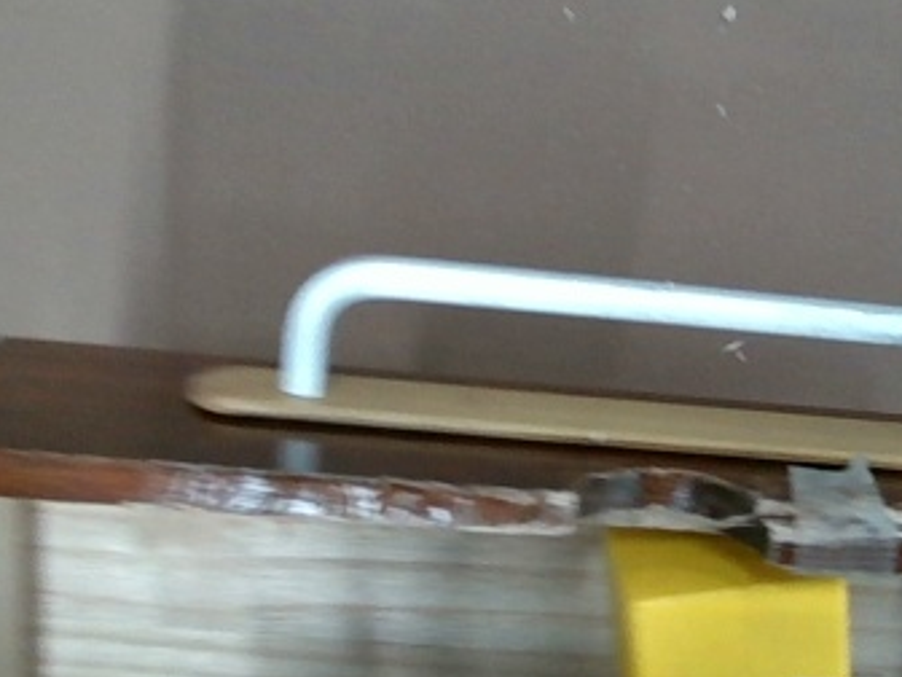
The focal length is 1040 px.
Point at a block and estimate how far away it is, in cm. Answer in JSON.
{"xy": [728, 651], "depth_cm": 22.4}
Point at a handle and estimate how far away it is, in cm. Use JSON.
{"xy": [648, 302], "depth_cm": 22.7}
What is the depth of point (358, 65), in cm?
35.0
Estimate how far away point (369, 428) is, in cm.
21.9
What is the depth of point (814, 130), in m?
0.367
